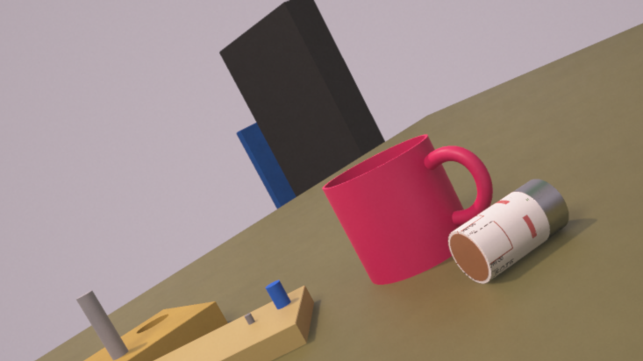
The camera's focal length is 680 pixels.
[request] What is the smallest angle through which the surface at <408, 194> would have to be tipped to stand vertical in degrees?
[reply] 0 degrees
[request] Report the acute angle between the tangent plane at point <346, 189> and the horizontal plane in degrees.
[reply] 90 degrees
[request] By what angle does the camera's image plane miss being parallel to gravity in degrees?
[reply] 5 degrees
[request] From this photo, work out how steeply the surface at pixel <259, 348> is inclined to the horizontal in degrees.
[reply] 89 degrees
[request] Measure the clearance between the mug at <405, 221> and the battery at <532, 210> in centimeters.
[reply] 3 cm
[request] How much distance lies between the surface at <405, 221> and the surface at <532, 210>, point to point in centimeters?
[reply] 9 cm
